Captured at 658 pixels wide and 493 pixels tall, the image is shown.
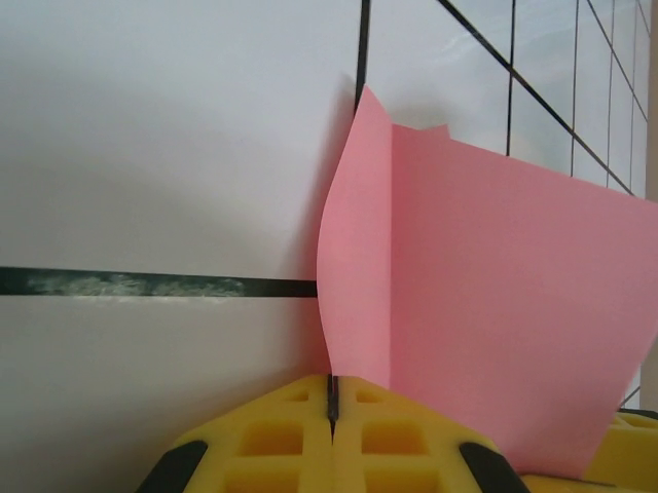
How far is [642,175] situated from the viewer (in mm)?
445

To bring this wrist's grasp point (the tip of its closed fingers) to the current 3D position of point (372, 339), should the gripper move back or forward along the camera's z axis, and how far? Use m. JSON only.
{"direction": "forward", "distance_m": 0.018}

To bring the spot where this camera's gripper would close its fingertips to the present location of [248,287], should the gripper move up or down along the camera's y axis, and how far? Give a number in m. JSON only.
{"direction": "up", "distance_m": 0.026}

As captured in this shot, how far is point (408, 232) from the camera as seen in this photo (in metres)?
0.115

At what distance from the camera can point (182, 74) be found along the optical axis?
0.074 m

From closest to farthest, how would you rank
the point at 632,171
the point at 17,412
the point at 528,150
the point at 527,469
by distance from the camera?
the point at 17,412 → the point at 527,469 → the point at 528,150 → the point at 632,171

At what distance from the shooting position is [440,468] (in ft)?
0.189

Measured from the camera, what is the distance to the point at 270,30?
88 millimetres

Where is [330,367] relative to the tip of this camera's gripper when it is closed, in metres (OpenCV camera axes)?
(-0.001, -0.004, 0.009)

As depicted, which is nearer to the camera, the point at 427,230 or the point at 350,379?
the point at 350,379

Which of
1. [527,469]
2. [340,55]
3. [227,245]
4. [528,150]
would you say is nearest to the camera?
[227,245]

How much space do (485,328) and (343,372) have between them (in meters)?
0.044

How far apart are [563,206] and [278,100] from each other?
8.3cm

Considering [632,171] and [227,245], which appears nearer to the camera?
[227,245]

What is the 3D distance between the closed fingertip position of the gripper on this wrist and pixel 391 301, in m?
0.035

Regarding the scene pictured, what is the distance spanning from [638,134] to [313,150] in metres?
0.486

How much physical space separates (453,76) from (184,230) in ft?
0.379

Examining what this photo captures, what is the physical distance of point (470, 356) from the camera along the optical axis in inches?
4.63

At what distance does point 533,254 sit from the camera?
0.114 metres

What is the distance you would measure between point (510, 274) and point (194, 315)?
8.6 cm

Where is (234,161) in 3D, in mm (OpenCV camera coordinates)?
(-19, -18, 82)

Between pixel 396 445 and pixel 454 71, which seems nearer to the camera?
pixel 396 445

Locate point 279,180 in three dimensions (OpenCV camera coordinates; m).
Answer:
(-0.011, -0.015, 0.090)

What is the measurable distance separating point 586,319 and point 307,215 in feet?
0.292

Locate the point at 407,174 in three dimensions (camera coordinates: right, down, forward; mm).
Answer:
(23, -21, 115)

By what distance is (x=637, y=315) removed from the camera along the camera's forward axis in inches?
4.71

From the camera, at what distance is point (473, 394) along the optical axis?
120 millimetres
